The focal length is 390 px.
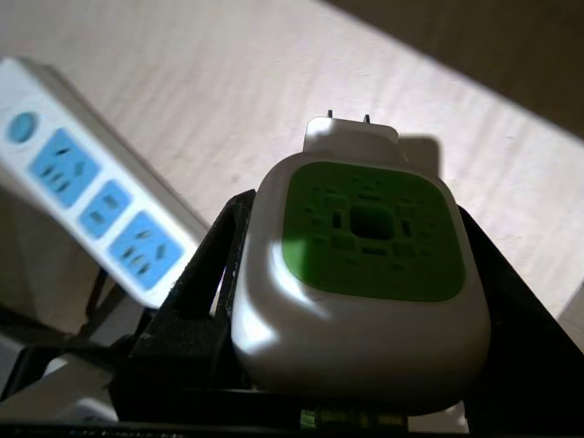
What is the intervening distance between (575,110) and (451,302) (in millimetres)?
194

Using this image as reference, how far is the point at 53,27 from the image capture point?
0.271 metres

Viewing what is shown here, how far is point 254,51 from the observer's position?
241 millimetres

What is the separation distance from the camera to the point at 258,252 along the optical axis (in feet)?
0.265

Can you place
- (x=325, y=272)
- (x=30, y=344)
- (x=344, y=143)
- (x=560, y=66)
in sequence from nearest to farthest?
(x=325, y=272) → (x=344, y=143) → (x=560, y=66) → (x=30, y=344)

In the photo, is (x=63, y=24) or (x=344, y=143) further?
(x=63, y=24)

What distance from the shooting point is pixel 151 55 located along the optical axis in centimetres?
25.8

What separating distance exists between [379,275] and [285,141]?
17.8 cm

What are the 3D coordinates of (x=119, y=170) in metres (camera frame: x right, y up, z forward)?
(-0.102, 0.029, 0.238)

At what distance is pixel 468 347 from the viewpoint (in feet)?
0.236

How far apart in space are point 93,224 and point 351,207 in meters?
0.202

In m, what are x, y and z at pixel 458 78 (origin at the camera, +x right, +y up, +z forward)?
(0.093, 0.079, 0.216)

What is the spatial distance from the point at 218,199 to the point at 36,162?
11.3cm

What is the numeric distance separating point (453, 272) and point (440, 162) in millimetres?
160

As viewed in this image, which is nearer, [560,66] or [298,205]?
[298,205]

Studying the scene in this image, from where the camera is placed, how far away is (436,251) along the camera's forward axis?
0.081 meters

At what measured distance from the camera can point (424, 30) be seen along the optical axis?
21.8 centimetres

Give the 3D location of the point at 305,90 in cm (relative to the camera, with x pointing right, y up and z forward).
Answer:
(0.8, 7.7, 23.6)

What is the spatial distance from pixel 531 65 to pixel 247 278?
0.699 feet

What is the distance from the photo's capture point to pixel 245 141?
24.7cm

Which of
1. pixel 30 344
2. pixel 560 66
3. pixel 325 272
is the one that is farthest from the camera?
pixel 30 344

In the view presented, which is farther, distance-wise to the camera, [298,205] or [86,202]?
[86,202]

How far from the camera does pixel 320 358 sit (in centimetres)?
6.8
